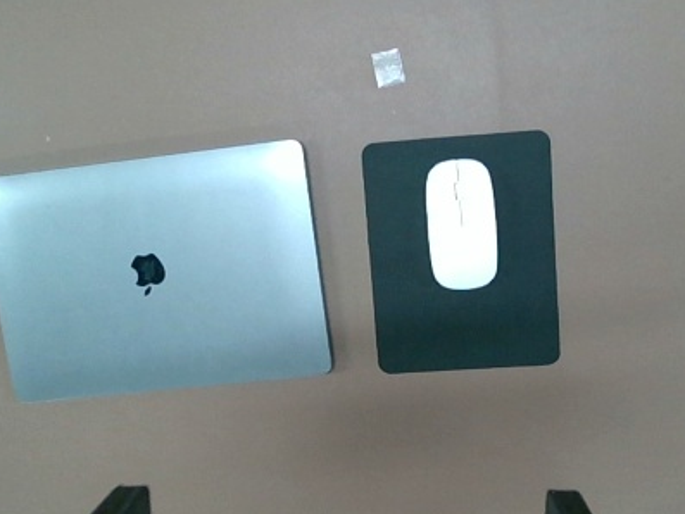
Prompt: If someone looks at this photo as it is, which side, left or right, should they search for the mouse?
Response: right

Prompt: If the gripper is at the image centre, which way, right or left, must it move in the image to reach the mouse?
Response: right

